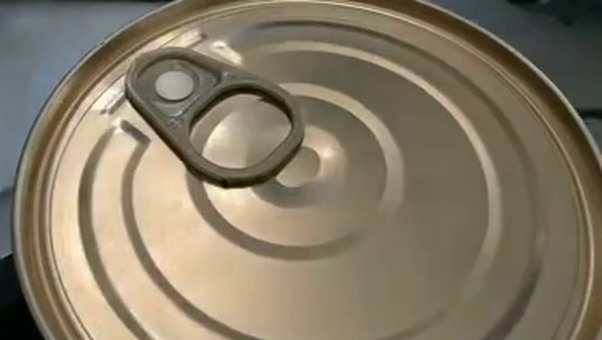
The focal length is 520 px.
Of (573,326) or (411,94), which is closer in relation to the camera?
(573,326)

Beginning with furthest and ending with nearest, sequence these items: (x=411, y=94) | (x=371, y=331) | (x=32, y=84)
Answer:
1. (x=32, y=84)
2. (x=411, y=94)
3. (x=371, y=331)

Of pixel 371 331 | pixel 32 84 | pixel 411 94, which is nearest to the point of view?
pixel 371 331

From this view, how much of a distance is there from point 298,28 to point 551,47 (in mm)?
2819

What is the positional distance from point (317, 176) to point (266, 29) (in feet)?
0.115

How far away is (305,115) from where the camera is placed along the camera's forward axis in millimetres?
96

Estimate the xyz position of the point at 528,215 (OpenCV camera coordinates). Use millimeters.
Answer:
(36, 7, 86)

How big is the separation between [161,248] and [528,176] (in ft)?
0.200

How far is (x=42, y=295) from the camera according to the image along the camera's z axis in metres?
0.071

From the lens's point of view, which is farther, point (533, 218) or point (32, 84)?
point (32, 84)

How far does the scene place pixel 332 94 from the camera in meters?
0.099

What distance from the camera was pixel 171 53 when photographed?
9.9 centimetres

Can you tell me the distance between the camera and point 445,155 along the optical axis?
0.303 ft

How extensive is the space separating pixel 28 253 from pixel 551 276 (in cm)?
7.7

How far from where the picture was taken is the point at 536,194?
0.088 meters

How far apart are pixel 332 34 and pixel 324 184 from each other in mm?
34

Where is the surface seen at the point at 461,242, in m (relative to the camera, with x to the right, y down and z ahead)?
(0.025, 0.011, 0.084)

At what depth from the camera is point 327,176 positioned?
0.090 metres

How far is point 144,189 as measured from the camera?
84 mm

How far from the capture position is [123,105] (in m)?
0.092

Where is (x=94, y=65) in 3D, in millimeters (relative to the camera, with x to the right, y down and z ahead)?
(-39, -20, 95)

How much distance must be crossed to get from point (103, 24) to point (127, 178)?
524 mm

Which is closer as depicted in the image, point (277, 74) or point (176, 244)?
point (176, 244)
